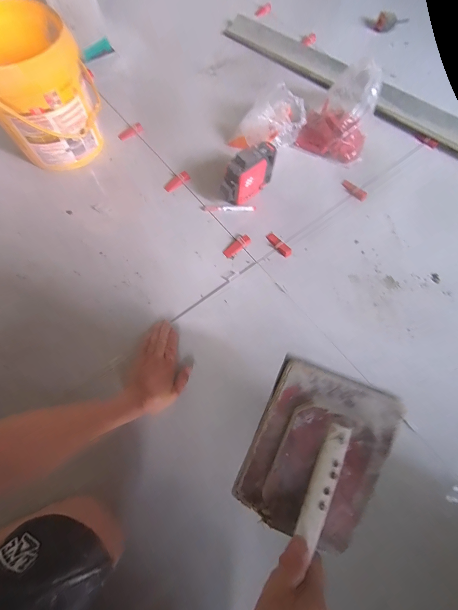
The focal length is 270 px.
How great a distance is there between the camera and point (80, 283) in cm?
63.0

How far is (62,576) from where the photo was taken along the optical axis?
1.094 ft

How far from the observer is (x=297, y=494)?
1.099 feet

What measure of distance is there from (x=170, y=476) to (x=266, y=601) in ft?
0.923

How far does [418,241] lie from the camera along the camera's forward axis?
2.283 ft

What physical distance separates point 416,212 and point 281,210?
36.9 cm

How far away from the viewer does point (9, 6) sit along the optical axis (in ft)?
1.917

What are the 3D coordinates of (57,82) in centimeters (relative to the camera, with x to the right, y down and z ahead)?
(-35.7, -46.4, 56.6)

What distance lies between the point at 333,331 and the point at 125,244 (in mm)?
530

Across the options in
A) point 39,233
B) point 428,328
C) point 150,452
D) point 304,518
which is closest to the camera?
point 304,518

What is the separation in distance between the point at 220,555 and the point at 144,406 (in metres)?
0.275

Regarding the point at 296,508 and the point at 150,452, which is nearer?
the point at 296,508

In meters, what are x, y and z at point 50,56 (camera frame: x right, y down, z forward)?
(-0.350, -0.487, 0.531)

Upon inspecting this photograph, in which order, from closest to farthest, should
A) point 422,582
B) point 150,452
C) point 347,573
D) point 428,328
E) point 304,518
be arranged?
point 304,518 < point 150,452 < point 428,328 < point 422,582 < point 347,573

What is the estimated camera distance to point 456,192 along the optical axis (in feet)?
2.481

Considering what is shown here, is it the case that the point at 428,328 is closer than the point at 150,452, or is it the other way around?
the point at 150,452

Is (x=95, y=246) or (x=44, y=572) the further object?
(x=95, y=246)

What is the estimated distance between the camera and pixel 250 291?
62.5 centimetres

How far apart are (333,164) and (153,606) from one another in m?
1.025

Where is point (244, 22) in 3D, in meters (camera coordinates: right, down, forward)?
(0.054, -0.997, 0.956)

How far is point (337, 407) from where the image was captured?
0.345m

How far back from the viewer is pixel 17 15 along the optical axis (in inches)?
23.24

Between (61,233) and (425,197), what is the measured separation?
3.162 feet
